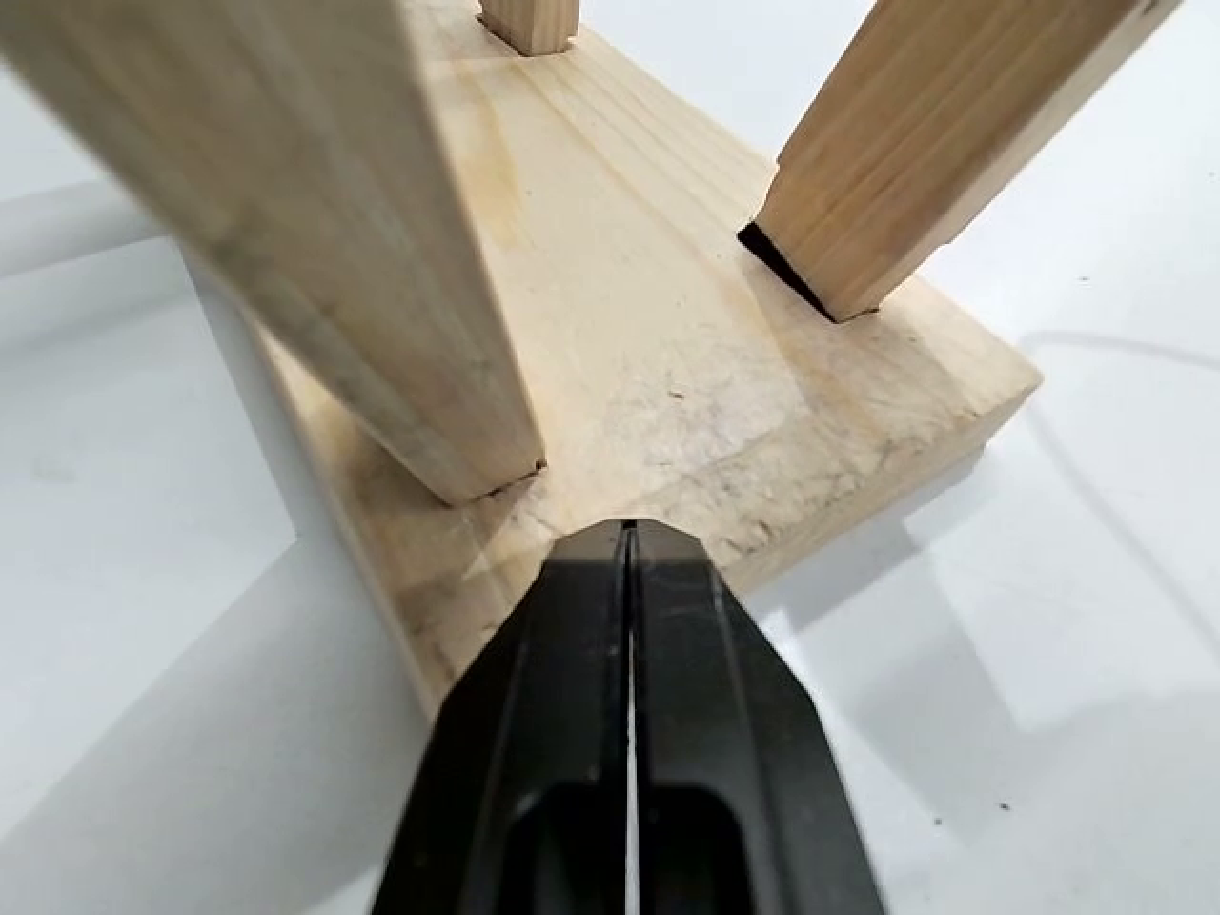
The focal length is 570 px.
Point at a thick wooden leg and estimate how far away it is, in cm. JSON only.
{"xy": [269, 124], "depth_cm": 4.1}
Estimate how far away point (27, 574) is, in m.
0.106
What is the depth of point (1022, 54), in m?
0.093
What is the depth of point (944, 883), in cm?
9.1
